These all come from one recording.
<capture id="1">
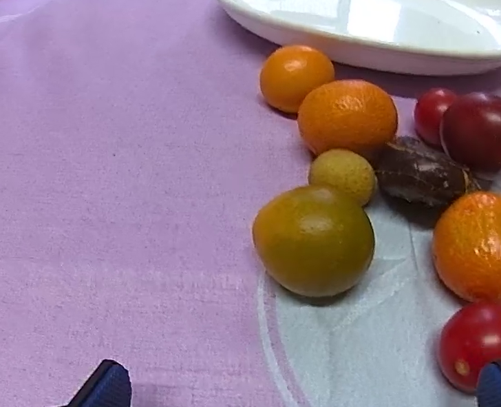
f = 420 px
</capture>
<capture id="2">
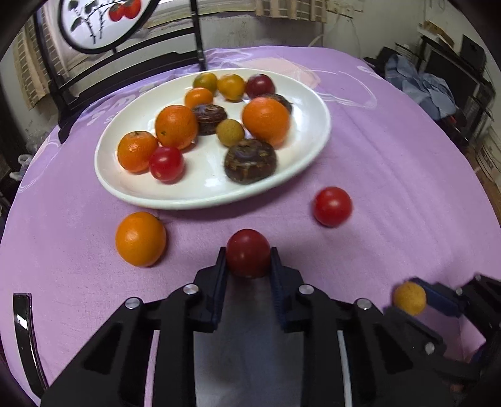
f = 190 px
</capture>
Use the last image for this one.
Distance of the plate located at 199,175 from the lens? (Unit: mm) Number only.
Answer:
161
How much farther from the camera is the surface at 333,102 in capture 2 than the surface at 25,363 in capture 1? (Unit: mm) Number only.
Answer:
91
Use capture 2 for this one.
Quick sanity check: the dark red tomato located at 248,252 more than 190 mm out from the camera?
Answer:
No
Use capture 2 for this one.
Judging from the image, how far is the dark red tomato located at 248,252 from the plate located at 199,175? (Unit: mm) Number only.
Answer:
87
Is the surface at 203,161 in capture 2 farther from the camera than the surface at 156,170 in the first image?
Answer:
No
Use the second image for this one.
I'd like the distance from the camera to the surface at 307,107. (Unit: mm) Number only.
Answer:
192
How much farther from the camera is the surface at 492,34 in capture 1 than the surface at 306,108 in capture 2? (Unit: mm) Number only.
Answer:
100
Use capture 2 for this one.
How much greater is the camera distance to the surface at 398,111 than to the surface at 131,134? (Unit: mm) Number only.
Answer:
80
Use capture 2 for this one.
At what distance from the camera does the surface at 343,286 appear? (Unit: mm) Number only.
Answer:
114
